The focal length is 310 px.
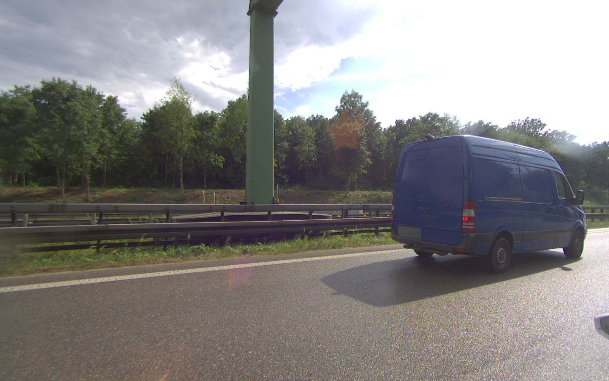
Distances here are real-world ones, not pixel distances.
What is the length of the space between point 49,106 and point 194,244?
48876 millimetres

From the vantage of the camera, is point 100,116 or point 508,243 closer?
point 508,243

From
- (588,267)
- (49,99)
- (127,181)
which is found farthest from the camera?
(127,181)

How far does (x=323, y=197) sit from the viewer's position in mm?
48725

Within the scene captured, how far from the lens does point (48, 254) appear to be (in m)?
6.48

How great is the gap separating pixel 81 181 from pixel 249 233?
5159cm

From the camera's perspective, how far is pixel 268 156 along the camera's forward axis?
30.9ft

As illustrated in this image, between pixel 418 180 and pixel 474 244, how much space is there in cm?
150

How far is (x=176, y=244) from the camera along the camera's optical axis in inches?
289

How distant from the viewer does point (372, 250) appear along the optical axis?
802 centimetres

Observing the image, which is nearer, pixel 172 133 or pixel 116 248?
pixel 116 248

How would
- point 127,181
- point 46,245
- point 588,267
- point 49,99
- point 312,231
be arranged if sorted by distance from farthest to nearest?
point 127,181 > point 49,99 > point 312,231 > point 588,267 > point 46,245

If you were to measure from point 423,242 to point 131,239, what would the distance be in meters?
6.74

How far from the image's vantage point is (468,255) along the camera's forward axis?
5.87 m

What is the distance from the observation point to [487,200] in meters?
5.97

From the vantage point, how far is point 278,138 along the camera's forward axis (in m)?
62.7

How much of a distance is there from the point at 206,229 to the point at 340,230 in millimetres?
4225

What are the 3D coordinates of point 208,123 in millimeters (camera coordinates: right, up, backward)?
(-15903, 10757, -50397)

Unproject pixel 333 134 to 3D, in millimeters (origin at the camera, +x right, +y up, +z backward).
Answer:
(4169, 8923, -49664)

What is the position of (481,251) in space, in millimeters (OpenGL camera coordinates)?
(3324, -1072, -5958)

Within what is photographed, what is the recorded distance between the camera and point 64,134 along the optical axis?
40.0 meters

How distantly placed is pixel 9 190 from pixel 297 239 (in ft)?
179

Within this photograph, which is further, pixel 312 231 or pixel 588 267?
pixel 312 231
